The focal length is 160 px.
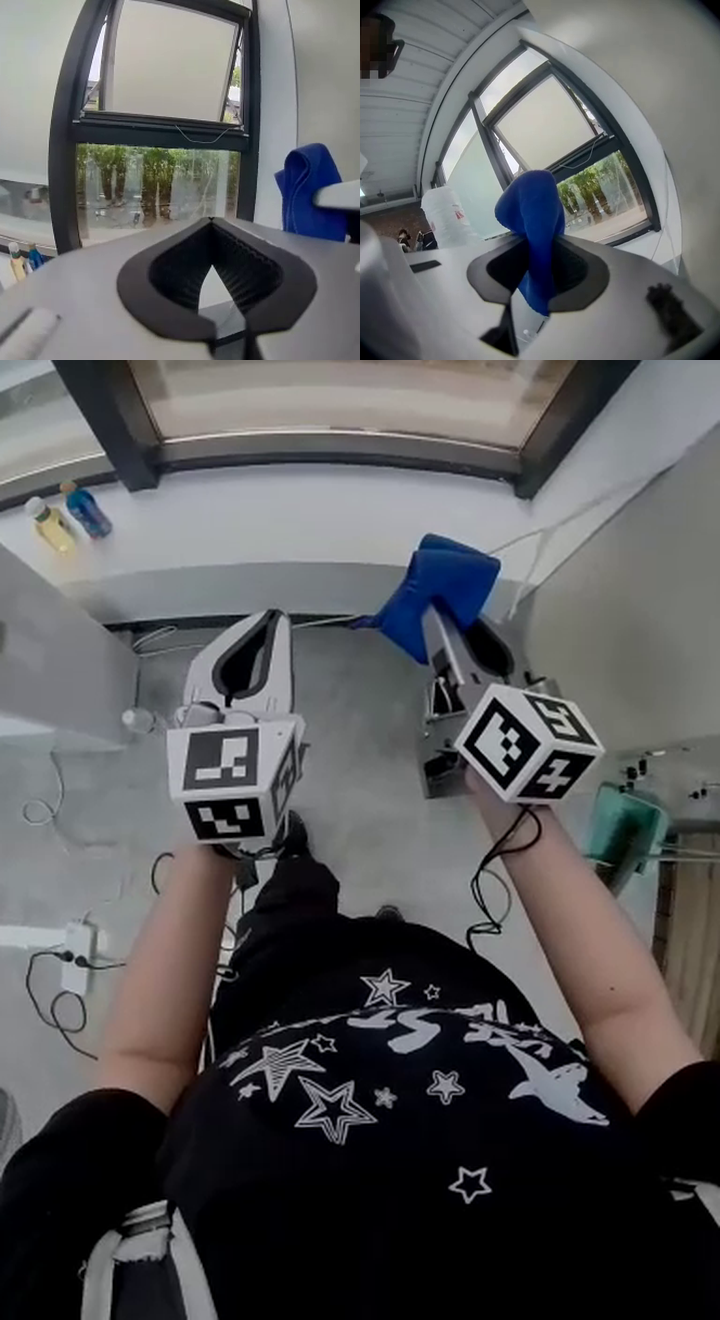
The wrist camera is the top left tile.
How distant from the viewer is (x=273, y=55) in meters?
0.577

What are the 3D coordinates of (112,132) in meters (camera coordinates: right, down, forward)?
(-0.300, -0.194, 0.689)

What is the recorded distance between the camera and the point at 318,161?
0.460ft

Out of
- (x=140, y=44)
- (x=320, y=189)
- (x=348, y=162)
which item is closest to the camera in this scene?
(x=320, y=189)

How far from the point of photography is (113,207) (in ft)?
2.977

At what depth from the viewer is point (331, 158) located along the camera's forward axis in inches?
5.65

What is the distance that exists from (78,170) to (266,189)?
3.116ft

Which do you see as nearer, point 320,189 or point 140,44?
point 320,189

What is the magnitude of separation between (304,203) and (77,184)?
94.7cm

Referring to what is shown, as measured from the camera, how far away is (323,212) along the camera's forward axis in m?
0.138

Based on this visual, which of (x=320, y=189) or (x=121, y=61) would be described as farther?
(x=121, y=61)

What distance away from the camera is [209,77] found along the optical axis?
0.767 metres

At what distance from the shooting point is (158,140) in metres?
0.734

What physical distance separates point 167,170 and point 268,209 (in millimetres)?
562

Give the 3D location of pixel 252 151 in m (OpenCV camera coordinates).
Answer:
(0.384, -0.145, 0.810)

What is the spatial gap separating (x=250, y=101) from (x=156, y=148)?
57.7 cm

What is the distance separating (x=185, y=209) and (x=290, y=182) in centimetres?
85.9

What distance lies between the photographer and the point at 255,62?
2.275ft

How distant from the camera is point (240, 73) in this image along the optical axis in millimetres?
760

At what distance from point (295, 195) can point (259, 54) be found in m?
0.947

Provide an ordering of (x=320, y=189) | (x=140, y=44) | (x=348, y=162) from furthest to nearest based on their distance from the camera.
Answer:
(x=140, y=44)
(x=348, y=162)
(x=320, y=189)

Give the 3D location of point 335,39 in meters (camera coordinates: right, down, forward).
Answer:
(0.519, -0.458, 0.263)

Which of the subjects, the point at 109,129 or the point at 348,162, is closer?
the point at 348,162
